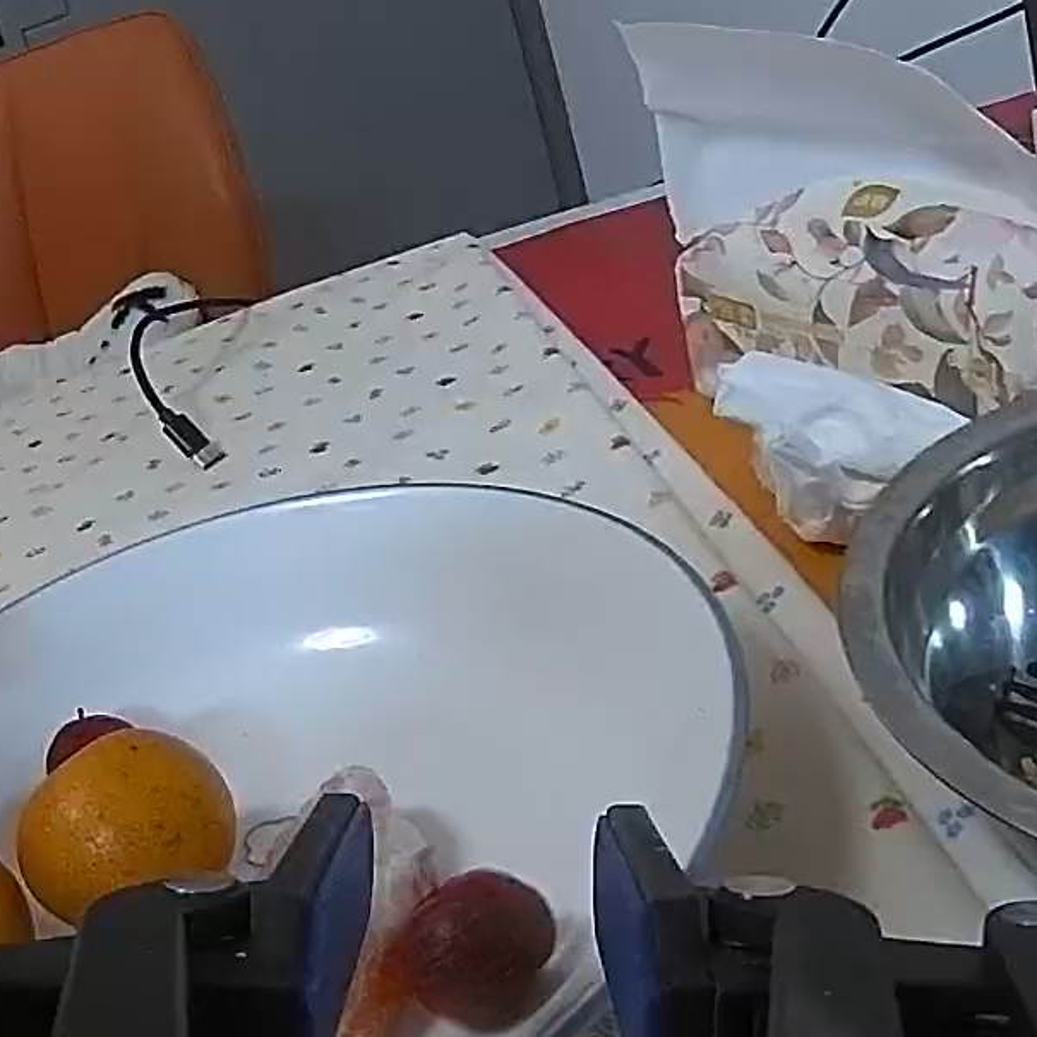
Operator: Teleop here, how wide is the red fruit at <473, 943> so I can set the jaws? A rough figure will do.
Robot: Roughly 22 millimeters
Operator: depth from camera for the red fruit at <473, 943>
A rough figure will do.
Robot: Roughly 189 millimeters
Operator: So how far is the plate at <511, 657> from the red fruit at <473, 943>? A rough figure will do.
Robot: Roughly 88 millimeters
